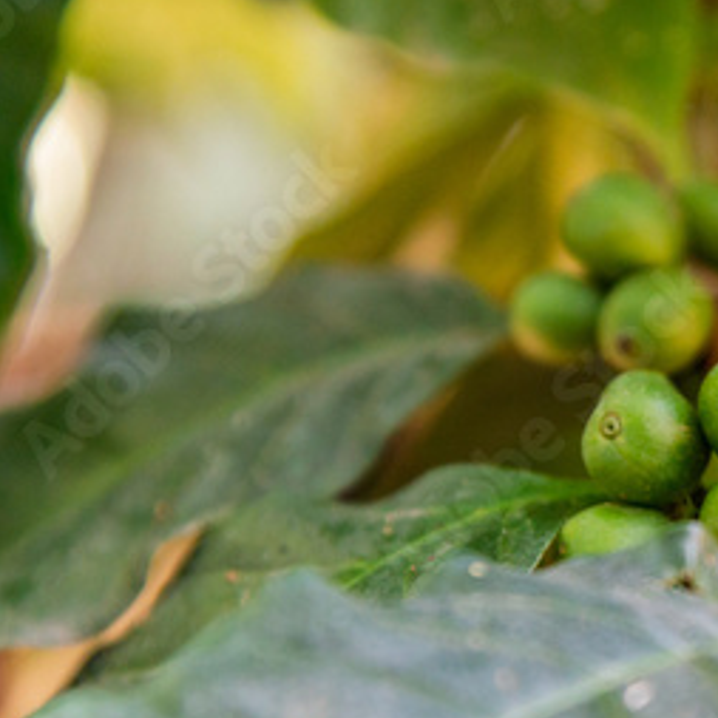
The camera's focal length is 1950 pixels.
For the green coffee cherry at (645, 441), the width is 0.013 m.
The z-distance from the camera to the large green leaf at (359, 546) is 0.205 m.
